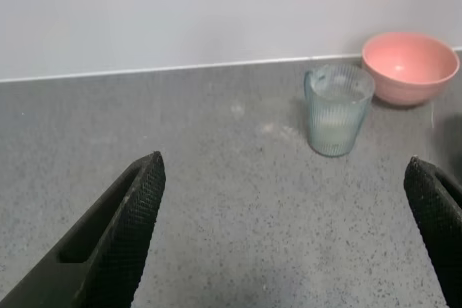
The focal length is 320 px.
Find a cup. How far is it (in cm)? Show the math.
Pixel: (338, 84)
Edge pixels: (339, 65), (339, 155)
Apparent size = 155 - 65 = 90 px
True size ≈ 12.6 cm
Distance from the camera = focal length * true size / apparent size = 320 * 12.6 / 90 = 44.8 cm
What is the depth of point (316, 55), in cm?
63.7
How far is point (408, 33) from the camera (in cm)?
54.1
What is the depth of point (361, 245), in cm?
39.3
